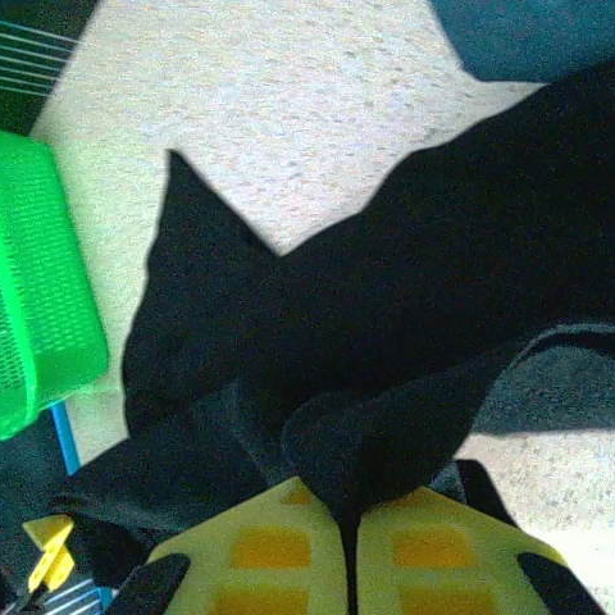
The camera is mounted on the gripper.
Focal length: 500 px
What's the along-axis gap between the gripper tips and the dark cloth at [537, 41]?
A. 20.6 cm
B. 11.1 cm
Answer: B
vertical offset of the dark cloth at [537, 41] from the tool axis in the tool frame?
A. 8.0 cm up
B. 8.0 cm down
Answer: A
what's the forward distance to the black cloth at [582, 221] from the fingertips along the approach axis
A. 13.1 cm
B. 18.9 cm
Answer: A
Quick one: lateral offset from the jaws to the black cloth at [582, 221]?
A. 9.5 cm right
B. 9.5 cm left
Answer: A
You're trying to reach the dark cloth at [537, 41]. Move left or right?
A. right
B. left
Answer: A
